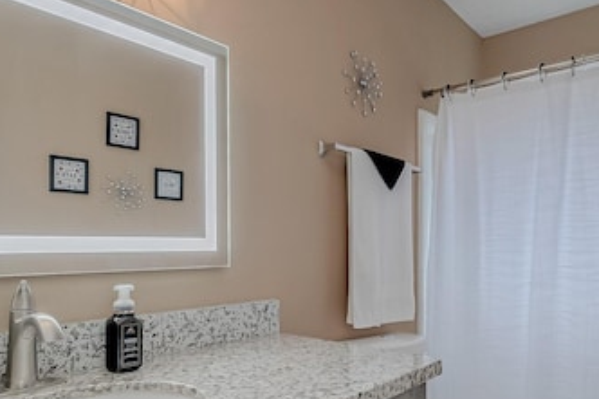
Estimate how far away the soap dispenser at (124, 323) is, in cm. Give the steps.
Opposite edges: (124, 283), (124, 373)
True size: about 19.3 cm
Size in pixels = 373 - 283 = 90 px
Focal length: about 480 px
Depth = focal length * true size / size in pixels = 480 * 19.3 / 90 = 102.9 cm
